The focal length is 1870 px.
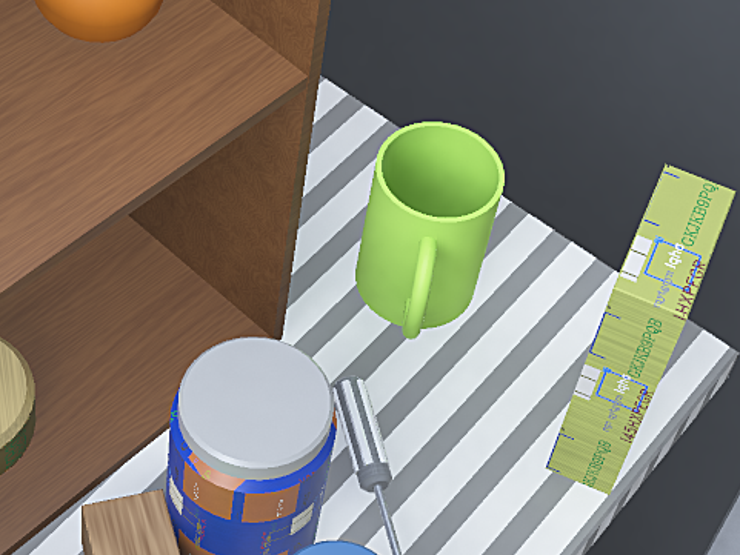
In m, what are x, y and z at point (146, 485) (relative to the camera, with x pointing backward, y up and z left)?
(-1.006, -0.112, 0.120)

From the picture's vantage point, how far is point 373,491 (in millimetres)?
1013

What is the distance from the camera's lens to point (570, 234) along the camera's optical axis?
151.9 centimetres

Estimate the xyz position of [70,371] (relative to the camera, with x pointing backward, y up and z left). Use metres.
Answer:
(-1.033, -0.052, 0.165)

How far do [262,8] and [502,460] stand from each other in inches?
12.07

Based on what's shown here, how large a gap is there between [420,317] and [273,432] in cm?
15.9

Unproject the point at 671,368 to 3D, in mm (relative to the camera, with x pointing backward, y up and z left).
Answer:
(-1093, -53, -177)

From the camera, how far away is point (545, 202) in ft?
4.967

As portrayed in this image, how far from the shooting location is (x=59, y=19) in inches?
33.61

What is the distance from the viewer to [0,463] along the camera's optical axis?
0.976 metres

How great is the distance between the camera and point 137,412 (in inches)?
40.25

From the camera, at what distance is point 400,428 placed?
104.6 cm

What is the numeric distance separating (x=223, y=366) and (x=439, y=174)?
23.2 centimetres

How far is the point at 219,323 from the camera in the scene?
3.490ft

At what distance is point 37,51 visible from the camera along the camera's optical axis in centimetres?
87.6
